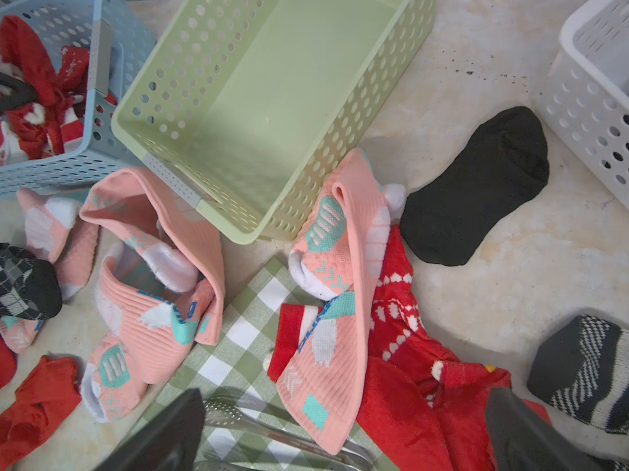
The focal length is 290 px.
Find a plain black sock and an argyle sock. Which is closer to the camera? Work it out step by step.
Plain black sock: pixel (476, 187), depth ≈ 26.1 cm
Argyle sock: pixel (6, 281), depth ≈ 36.2 cm
Depths: 26.1 < 36.2
Answer: plain black sock
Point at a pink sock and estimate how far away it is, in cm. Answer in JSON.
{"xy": [342, 303], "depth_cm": 26.0}
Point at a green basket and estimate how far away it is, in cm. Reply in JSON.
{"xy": [189, 88], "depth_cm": 31.6}
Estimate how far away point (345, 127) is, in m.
0.25
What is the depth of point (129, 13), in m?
0.35
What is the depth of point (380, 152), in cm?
30.0
